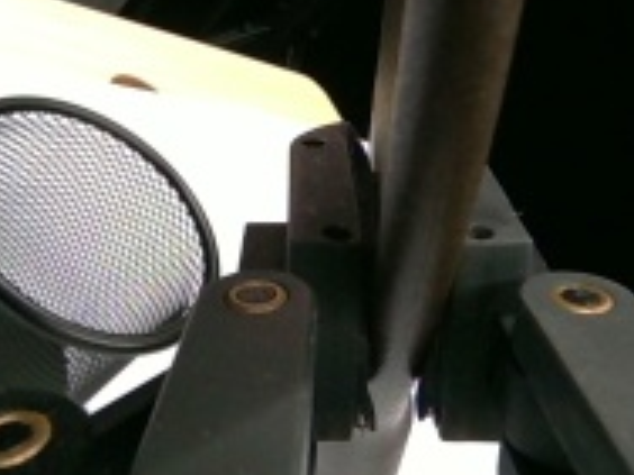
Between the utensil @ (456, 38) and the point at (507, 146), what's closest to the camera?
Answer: The utensil @ (456, 38).
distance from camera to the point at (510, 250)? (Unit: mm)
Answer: 81 millimeters.
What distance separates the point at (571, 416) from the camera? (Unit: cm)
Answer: 6.4 centimeters.
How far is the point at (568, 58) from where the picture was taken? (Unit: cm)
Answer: 119.5 centimeters.
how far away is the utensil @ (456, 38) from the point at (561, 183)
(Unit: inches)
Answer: 47.5 inches.
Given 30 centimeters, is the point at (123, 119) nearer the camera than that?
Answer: No.
